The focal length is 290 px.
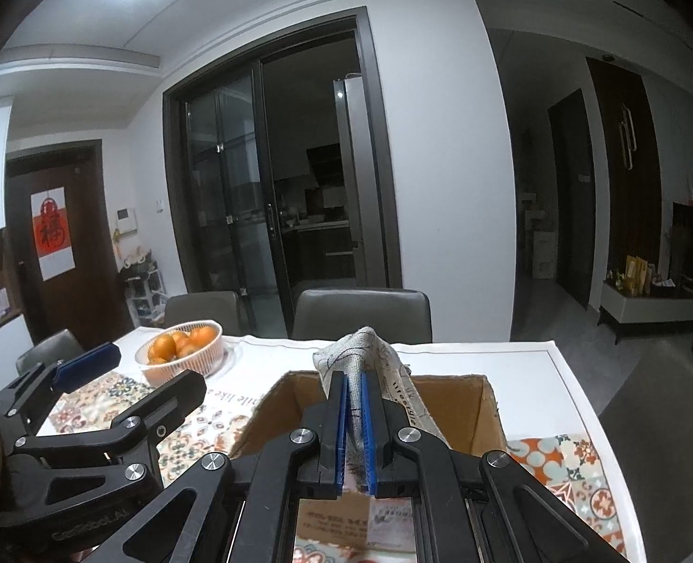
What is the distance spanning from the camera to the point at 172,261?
193.1 cm

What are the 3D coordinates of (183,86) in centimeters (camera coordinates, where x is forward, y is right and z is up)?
(146.9, -115.5, 141.5)

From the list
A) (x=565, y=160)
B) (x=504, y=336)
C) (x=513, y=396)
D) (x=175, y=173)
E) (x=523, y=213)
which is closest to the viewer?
(x=513, y=396)

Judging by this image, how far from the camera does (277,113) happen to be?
10.929 feet

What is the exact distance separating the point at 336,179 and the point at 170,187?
228.4 centimetres

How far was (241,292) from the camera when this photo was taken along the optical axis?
1.933 meters

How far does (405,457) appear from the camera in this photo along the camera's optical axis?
2.76 inches

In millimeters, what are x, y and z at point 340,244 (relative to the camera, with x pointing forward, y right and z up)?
(3503, -68, 450)

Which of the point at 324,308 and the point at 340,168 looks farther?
the point at 340,168

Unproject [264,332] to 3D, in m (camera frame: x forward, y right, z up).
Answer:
(1.999, -0.587, -0.361)

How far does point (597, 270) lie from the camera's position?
1.838 m

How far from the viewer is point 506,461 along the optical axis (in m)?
0.059

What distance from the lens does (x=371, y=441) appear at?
0.074m

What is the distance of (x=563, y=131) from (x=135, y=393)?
3.741m

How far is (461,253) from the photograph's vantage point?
52.62 inches

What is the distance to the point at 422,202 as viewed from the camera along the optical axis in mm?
1320

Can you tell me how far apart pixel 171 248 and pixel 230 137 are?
0.928 meters

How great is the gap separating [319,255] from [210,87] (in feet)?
7.929

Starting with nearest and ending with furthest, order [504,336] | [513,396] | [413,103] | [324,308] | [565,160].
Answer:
[513,396] < [324,308] < [413,103] < [504,336] < [565,160]

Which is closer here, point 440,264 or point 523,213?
point 440,264

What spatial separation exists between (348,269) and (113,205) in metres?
2.663

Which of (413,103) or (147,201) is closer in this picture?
(413,103)

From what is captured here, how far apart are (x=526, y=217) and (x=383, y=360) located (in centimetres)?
371.9
